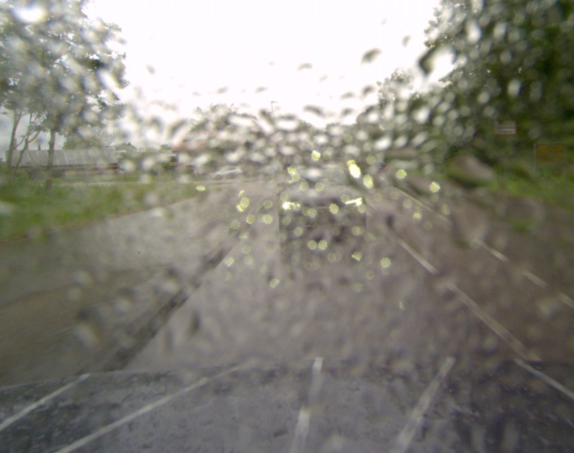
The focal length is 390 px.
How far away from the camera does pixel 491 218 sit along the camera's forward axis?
31.8ft

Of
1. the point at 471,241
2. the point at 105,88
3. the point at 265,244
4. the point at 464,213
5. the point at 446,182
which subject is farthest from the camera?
the point at 446,182

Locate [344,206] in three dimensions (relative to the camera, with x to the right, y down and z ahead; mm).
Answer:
(1187, -433, 7835)

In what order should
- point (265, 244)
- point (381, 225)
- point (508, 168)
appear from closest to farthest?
1. point (265, 244)
2. point (381, 225)
3. point (508, 168)

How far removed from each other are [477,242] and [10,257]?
337 inches

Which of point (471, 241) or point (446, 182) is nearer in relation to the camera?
point (471, 241)

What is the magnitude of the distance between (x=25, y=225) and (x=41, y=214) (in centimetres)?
134

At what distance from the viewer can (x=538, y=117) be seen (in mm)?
18583

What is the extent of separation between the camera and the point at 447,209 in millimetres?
11580

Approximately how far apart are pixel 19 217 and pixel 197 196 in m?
8.20

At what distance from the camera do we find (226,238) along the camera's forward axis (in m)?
8.25

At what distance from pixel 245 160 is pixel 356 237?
161 feet

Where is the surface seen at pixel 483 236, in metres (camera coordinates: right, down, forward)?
(3.96, 0.20, 7.61)

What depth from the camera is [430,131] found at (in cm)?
3085

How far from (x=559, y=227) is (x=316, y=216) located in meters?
5.25

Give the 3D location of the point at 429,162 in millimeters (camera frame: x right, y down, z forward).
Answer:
(11892, -5298, 31100)

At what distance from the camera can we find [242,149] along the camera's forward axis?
55527 mm

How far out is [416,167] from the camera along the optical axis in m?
32.5

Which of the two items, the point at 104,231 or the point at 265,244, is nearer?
the point at 265,244

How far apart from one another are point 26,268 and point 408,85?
181ft

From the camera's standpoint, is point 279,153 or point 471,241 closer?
point 471,241

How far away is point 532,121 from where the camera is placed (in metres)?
18.9

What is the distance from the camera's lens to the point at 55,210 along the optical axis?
1260 cm
